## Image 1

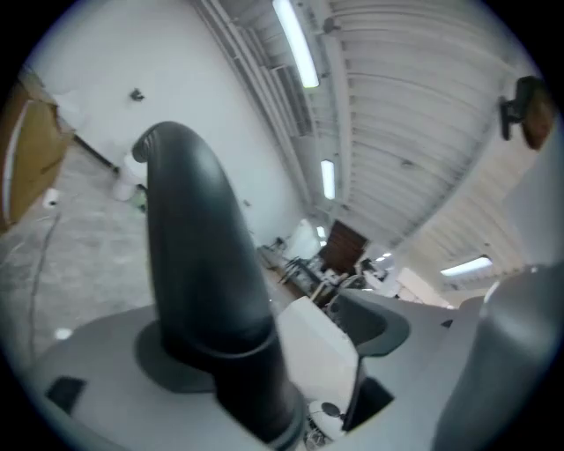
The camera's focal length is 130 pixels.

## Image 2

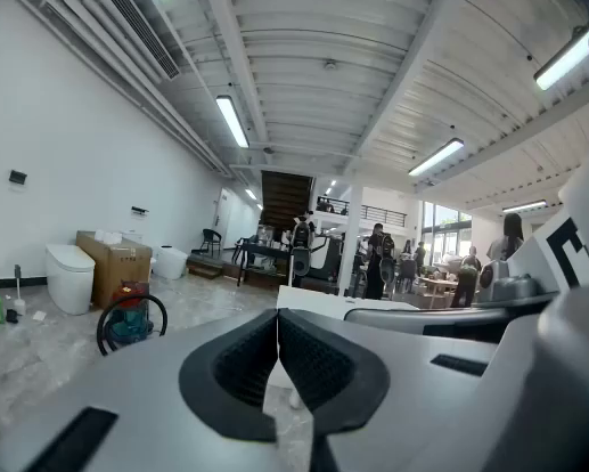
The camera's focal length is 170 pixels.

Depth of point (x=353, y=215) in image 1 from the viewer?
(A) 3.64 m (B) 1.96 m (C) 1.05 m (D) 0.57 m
A
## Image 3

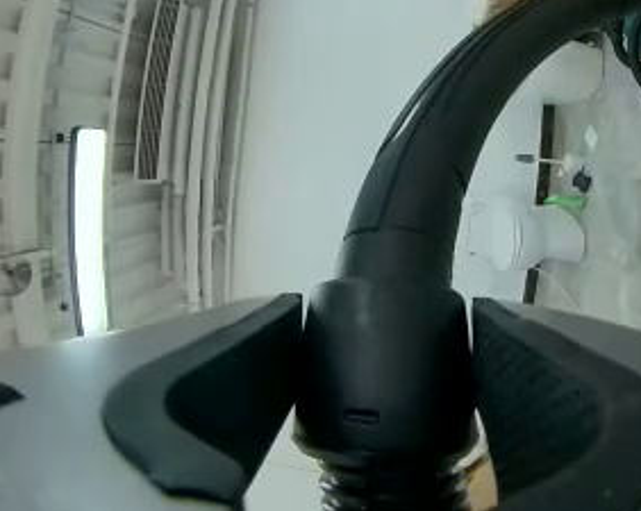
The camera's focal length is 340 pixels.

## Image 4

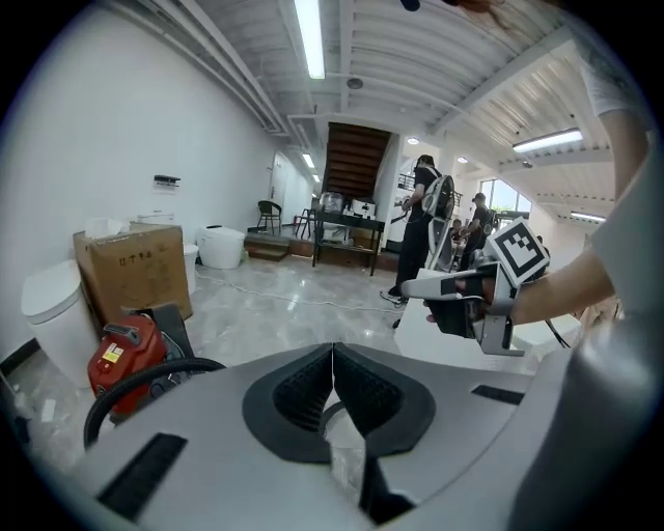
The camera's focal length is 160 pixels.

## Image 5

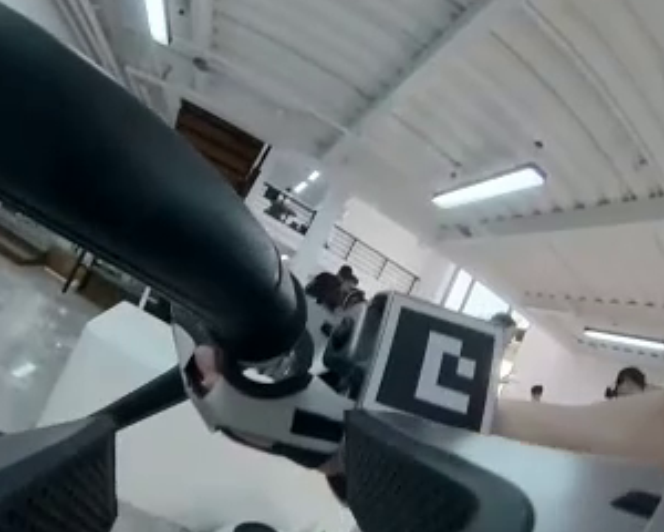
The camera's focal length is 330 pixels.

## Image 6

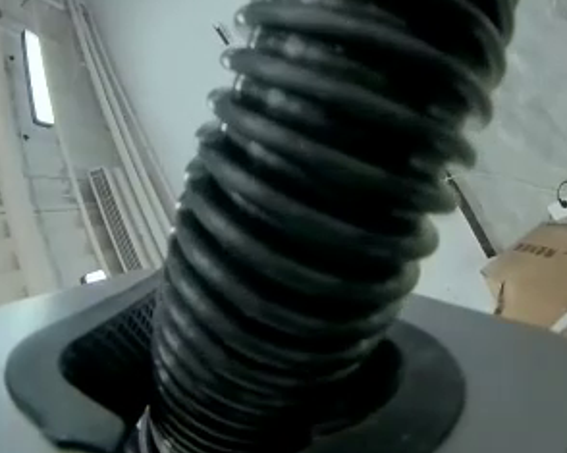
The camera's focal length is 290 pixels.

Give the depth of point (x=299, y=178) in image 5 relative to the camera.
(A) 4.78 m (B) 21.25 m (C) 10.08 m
A
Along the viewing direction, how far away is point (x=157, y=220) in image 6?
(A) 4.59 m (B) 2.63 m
B
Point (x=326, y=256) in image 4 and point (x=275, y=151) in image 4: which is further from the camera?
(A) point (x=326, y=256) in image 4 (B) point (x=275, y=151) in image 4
B
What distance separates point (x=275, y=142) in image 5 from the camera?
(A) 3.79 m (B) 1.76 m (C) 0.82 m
A
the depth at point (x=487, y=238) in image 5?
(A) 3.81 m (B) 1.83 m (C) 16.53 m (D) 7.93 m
A
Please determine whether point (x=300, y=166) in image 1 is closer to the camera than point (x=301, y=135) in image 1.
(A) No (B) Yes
A
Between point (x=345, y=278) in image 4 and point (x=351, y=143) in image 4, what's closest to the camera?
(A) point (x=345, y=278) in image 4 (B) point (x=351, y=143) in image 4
A
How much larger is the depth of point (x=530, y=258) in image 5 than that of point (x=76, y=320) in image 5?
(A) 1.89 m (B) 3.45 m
A
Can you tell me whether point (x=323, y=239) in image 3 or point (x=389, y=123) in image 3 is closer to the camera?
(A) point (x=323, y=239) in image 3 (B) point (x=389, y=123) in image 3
B
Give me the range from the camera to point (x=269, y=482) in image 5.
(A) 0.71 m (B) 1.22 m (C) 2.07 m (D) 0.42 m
B
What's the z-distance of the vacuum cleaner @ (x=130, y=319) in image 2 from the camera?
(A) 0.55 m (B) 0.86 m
B
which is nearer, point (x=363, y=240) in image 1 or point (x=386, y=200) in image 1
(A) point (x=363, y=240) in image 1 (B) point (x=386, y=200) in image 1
B
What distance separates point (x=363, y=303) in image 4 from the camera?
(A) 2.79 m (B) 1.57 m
B
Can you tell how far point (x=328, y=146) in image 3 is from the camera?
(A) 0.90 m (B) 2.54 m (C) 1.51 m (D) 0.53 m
B
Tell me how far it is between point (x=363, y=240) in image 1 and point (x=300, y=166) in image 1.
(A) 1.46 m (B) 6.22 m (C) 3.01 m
C
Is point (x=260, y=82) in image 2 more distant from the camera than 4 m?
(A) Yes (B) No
B
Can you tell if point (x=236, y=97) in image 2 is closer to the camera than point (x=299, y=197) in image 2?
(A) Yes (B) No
A
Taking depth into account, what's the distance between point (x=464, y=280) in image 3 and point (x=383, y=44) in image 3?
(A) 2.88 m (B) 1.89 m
B
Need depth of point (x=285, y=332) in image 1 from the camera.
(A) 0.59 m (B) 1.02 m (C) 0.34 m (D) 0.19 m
B
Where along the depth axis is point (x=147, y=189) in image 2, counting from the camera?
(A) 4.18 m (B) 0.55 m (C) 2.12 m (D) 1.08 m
C
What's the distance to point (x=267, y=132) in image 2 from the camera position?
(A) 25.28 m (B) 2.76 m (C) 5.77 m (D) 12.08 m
B
